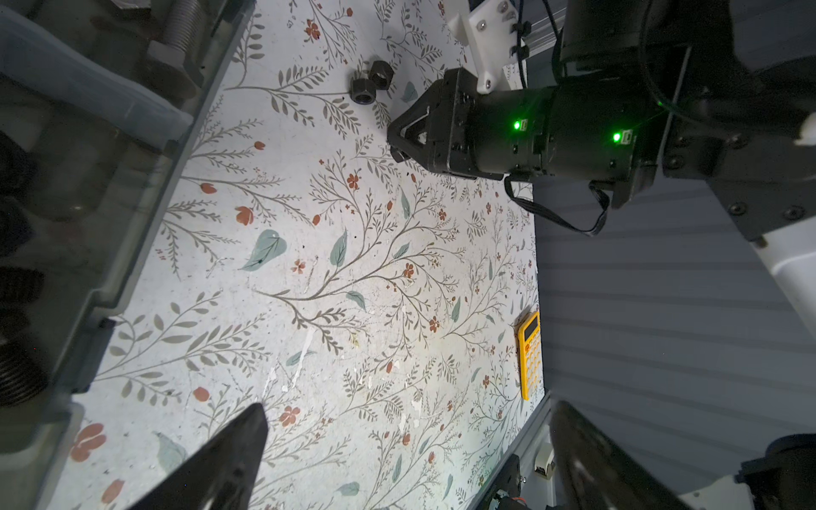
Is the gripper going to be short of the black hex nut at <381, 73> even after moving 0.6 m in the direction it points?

no

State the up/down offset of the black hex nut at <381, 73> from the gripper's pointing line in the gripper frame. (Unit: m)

up: 0.110 m

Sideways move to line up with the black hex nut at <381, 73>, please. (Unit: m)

left: 0.021 m

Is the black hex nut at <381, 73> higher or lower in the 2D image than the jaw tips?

higher

